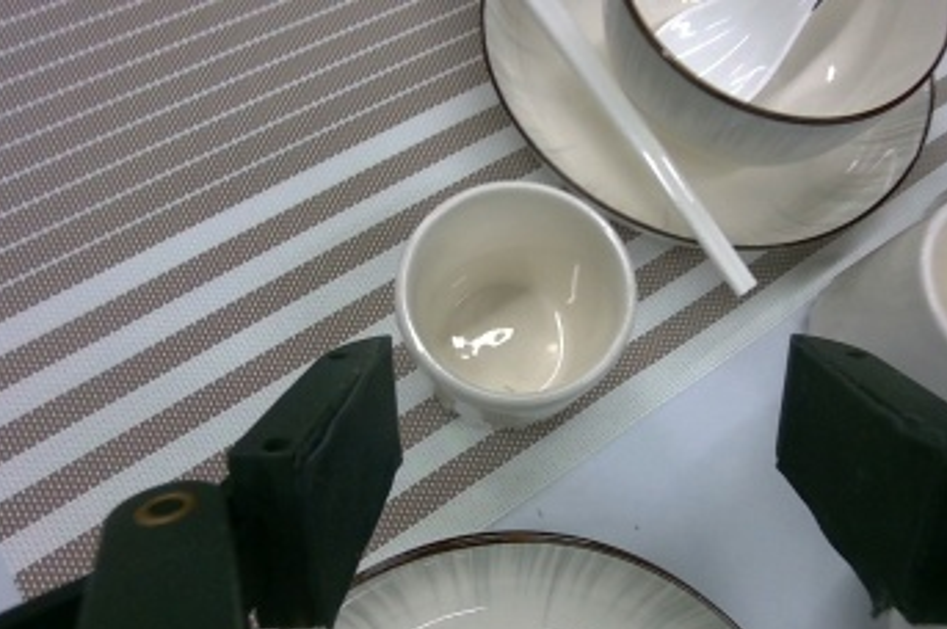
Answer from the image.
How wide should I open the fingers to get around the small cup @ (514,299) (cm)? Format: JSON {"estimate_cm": 6.3}
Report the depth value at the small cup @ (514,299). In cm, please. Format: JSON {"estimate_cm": 22.6}
